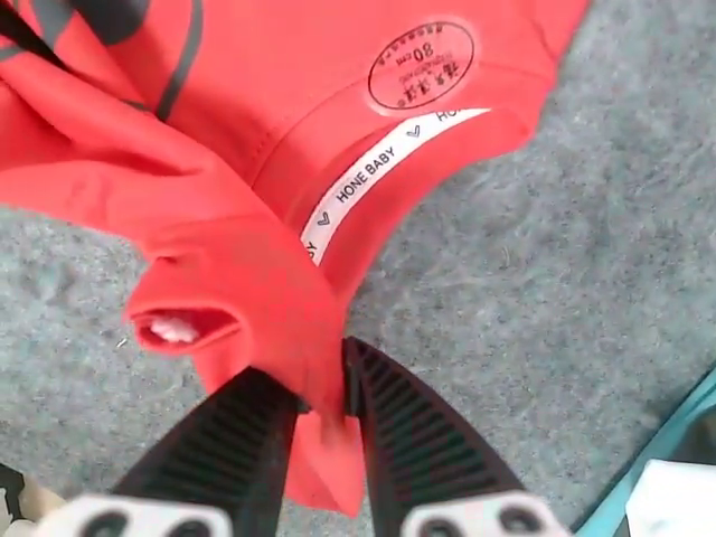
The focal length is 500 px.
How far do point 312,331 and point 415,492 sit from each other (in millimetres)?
53

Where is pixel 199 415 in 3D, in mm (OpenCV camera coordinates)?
(-33, 29, 99)

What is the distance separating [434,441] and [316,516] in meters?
0.165

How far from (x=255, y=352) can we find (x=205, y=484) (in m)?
0.039

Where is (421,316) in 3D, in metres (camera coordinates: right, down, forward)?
(0.021, 0.019, 0.202)

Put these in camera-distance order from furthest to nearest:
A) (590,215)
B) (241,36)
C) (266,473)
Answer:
1. (590,215)
2. (241,36)
3. (266,473)

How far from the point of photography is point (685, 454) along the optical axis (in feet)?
0.701

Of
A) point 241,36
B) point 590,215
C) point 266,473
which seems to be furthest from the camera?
point 590,215

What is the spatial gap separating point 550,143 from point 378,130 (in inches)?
2.47

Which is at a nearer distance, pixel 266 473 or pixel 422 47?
pixel 266 473

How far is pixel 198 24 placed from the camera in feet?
0.526

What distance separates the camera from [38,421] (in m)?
0.208

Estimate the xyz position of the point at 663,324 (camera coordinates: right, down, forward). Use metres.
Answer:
(0.123, 0.023, 0.210)

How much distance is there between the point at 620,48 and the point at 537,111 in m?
0.034

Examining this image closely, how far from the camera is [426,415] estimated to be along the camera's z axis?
10.3 cm

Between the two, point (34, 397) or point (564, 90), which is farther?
point (34, 397)

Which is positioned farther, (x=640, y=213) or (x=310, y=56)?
(x=640, y=213)

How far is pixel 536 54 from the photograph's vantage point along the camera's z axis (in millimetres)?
166

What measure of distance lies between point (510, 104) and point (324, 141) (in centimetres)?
6.4

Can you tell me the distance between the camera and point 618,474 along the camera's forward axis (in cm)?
23.7

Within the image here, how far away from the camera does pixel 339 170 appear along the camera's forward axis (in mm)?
175

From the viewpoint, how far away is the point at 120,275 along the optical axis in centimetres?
18.9

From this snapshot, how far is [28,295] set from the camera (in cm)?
18.9
